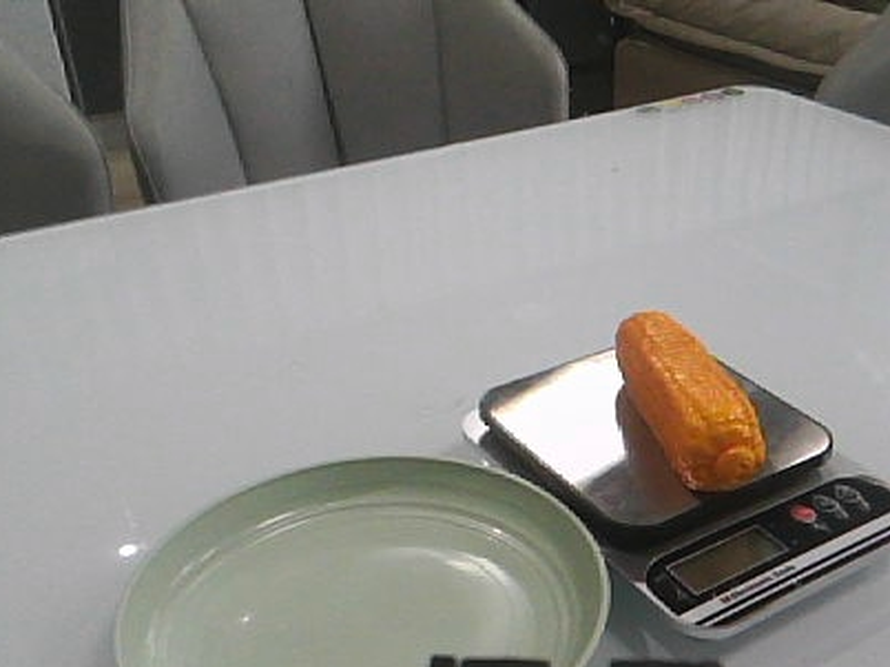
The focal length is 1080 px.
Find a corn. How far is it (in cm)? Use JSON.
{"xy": [700, 415], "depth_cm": 47.1}
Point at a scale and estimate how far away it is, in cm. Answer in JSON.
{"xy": [720, 559], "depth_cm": 47.2}
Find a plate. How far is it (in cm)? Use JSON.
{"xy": [282, 626], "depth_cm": 45.8}
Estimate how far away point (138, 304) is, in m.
0.728
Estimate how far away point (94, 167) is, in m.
0.996
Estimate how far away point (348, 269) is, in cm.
77.6
